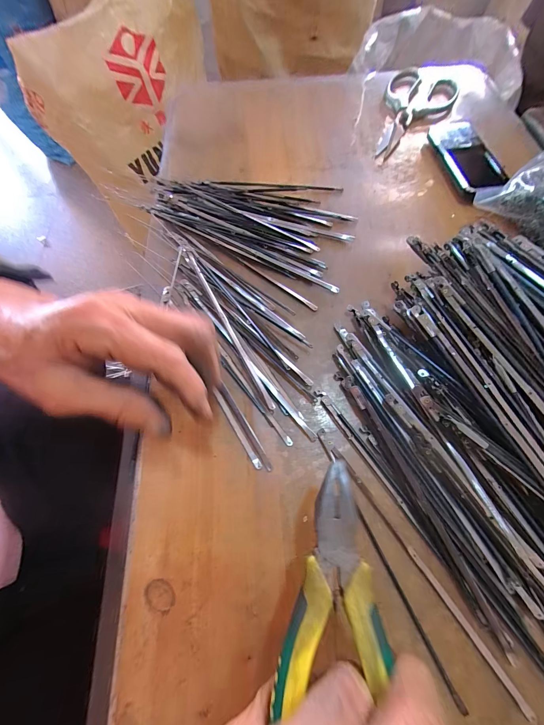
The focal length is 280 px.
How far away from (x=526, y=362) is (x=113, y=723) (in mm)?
337

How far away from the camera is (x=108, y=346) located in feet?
0.45

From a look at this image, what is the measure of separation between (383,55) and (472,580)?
0.93 meters

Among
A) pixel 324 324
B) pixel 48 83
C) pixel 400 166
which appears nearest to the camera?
pixel 324 324

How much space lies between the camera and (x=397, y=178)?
345mm

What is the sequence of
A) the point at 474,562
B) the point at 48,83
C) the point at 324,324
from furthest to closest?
the point at 48,83
the point at 324,324
the point at 474,562

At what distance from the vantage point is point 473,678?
6.39 inches

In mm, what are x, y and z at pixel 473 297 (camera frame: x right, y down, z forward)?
(151, -49, 210)

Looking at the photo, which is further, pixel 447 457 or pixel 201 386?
pixel 447 457

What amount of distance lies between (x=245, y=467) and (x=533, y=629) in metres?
0.20

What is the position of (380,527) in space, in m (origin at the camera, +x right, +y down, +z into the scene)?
(0.076, 0.115, 0.194)

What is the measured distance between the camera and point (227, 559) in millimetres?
189

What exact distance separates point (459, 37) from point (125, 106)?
771 mm

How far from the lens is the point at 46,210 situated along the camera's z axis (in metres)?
1.37

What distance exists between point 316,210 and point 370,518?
1.012 ft

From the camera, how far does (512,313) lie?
198 mm

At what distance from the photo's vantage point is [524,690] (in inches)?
6.25

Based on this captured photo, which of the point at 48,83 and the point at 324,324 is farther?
the point at 48,83

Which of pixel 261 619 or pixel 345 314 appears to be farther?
pixel 345 314

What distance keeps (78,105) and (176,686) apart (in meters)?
0.85

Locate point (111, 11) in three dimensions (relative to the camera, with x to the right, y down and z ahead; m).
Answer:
(-0.303, -0.664, 0.527)

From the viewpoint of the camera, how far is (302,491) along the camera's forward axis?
0.670 feet

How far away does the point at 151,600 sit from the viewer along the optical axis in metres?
0.18
